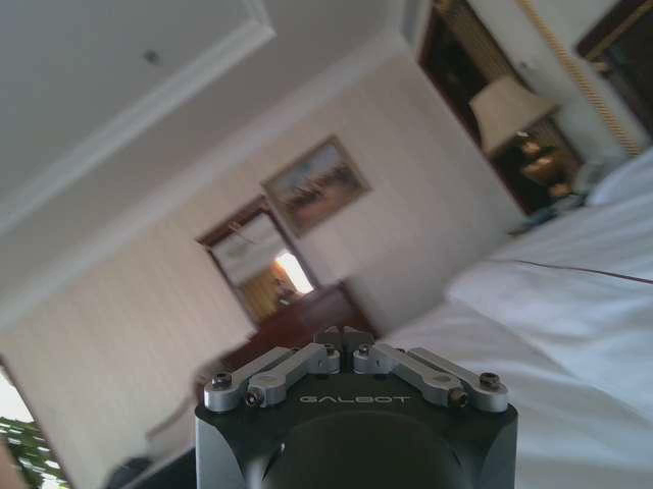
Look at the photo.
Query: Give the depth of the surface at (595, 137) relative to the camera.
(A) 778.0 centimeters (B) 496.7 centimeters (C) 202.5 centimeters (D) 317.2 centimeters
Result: (C) 202.5 centimeters
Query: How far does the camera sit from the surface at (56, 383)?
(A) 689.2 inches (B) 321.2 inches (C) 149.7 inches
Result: (C) 149.7 inches
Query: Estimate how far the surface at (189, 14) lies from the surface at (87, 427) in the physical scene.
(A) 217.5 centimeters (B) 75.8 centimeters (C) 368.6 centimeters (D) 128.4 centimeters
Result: (C) 368.6 centimeters
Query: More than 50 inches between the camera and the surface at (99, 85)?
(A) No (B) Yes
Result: (B) Yes
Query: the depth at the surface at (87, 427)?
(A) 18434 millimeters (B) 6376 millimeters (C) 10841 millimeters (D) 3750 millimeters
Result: (D) 3750 millimeters
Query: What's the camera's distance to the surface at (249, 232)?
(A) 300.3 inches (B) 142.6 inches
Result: (B) 142.6 inches
